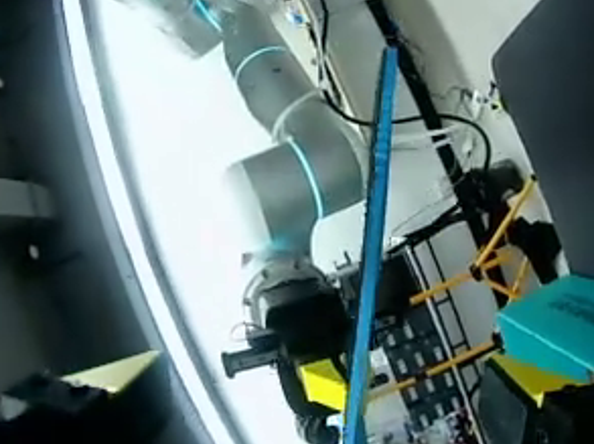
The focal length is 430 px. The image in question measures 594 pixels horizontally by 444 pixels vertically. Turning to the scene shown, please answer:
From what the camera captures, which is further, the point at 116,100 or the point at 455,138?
the point at 116,100

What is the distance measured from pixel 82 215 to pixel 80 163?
40.7 cm

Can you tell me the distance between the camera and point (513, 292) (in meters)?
2.384

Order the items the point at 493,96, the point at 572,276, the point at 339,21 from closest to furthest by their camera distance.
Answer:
the point at 572,276 → the point at 493,96 → the point at 339,21

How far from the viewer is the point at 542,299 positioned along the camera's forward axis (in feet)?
1.963

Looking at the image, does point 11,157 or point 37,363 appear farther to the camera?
point 11,157

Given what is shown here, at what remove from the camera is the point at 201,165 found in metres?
3.178

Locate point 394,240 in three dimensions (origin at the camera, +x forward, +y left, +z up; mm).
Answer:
(2978, -689, -130)

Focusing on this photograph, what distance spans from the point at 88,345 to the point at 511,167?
323.1 centimetres

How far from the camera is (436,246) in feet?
10.163

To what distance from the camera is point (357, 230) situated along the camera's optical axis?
3065 millimetres

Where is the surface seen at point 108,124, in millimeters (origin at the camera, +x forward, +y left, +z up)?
(3252, 1576, 797)

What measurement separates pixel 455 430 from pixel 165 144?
3.126 metres

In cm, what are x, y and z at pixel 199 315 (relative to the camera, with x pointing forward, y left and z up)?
(320.3, 75.6, -72.1)

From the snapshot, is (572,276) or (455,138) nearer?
(572,276)

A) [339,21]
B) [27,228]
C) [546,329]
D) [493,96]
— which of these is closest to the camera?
[546,329]

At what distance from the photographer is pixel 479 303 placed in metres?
3.080

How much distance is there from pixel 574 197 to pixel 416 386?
2424mm

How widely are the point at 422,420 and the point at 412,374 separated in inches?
15.98

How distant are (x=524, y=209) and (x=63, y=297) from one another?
333.3cm

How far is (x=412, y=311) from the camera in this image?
2704 millimetres

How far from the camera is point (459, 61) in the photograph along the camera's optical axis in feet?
7.659

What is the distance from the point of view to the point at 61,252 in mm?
2979
